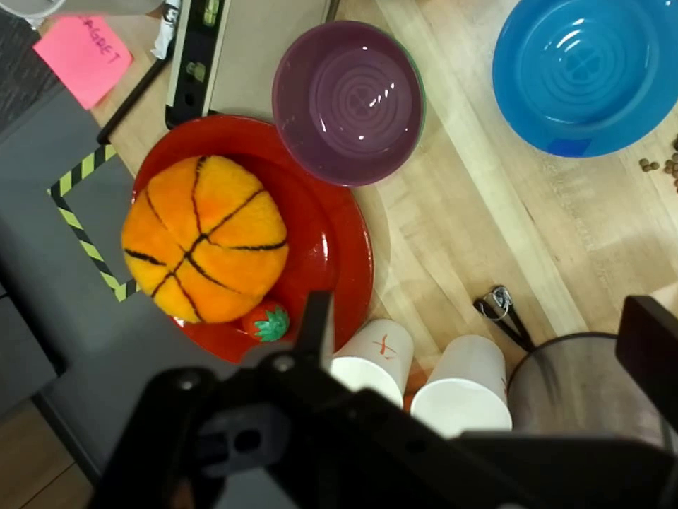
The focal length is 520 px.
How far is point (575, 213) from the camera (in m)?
0.42
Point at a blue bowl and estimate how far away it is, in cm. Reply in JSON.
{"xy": [583, 68], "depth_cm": 37.5}
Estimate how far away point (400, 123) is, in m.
0.42
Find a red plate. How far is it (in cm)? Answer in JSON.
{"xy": [335, 248], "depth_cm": 48.9}
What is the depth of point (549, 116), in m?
0.39
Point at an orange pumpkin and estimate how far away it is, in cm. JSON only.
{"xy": [205, 240], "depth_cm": 41.5}
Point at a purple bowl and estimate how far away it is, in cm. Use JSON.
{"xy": [349, 102], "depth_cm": 43.0}
